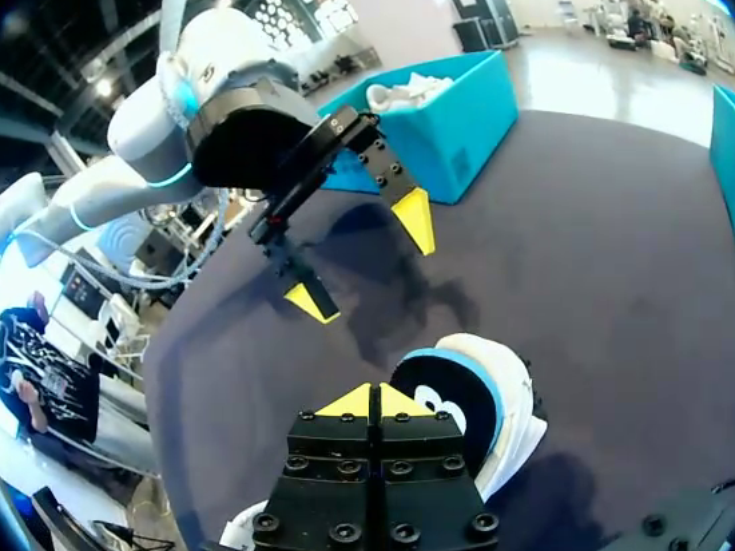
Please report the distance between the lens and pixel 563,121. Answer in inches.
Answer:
14.3 inches
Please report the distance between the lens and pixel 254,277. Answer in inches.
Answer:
19.6 inches
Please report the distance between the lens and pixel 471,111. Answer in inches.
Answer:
12.6 inches
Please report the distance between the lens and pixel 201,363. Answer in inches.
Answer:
16.6 inches
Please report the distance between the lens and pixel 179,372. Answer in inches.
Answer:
17.5 inches
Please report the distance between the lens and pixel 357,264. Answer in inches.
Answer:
14.8 inches
